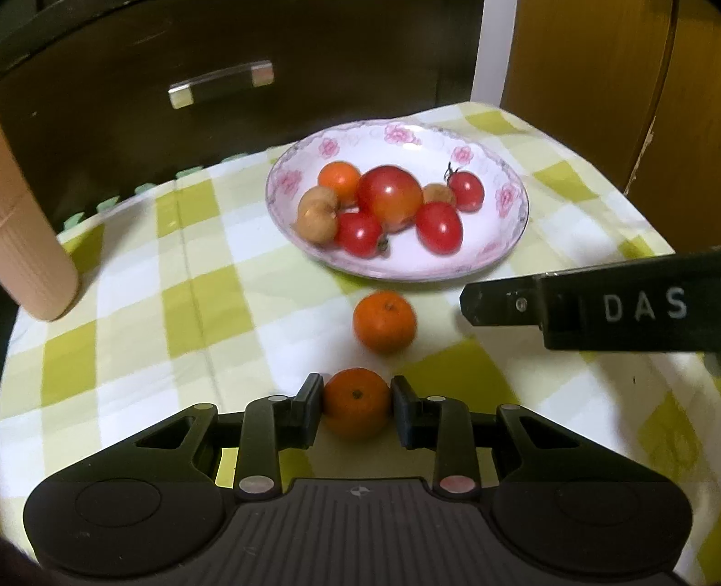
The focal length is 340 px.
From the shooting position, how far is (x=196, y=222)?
246 millimetres

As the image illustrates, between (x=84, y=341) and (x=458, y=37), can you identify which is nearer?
(x=84, y=341)

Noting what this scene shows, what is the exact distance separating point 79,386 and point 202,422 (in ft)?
0.506

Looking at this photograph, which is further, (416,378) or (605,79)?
(605,79)

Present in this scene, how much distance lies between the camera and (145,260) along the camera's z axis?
0.221 metres

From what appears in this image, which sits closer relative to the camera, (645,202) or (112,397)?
(112,397)

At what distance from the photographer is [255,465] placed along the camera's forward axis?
0.067 m

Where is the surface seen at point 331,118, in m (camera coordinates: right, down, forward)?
(-0.029, -0.177, 0.316)

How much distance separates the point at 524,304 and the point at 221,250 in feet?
0.646

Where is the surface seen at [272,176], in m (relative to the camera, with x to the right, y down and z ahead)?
(-0.062, -0.082, 0.227)

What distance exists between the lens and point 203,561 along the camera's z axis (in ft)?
0.120

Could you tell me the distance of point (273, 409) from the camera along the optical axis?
0.098 m

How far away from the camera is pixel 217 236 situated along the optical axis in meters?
0.236

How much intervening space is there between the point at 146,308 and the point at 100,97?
200 mm

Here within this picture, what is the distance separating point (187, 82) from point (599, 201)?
0.394 metres

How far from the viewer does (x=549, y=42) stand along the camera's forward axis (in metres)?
0.571

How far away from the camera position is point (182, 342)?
0.600 feet

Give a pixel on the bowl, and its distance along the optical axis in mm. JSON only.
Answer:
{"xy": [482, 238], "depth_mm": 222}
